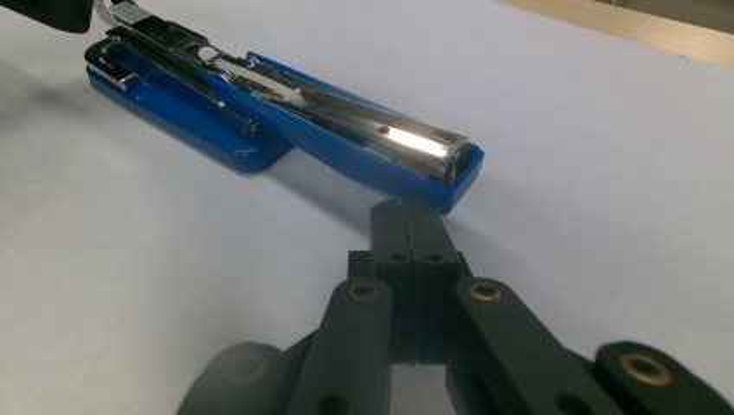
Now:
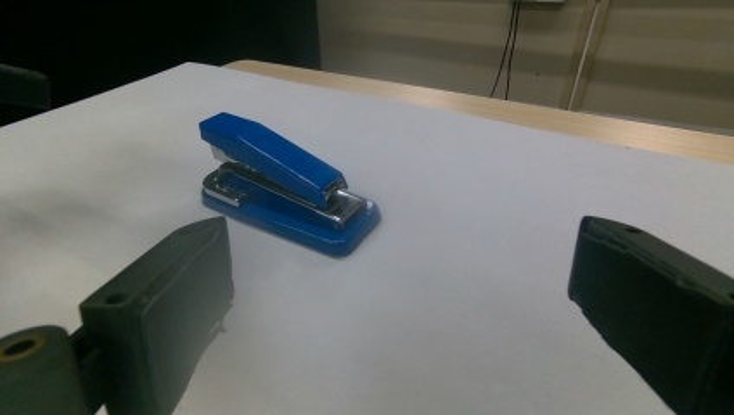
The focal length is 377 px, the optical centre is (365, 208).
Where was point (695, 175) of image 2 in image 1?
out of view
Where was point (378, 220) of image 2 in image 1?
hidden
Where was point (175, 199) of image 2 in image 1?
[59, 75]
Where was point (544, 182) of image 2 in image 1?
[556, 95]
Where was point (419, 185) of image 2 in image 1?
[384, 84]
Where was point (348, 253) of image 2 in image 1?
[259, 171]
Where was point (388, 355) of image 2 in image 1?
[275, 323]
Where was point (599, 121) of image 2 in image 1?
[649, 22]
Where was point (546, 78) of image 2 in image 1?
out of view
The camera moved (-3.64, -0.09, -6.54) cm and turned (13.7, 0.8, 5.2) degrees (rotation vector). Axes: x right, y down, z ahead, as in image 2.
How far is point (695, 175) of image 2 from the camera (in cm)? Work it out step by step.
Match in image 1: out of view, so can't triangulate
Depth: about 26.5 cm
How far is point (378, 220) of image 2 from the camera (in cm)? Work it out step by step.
Match in image 1: hidden, so can't triangulate
Depth: about 24.7 cm
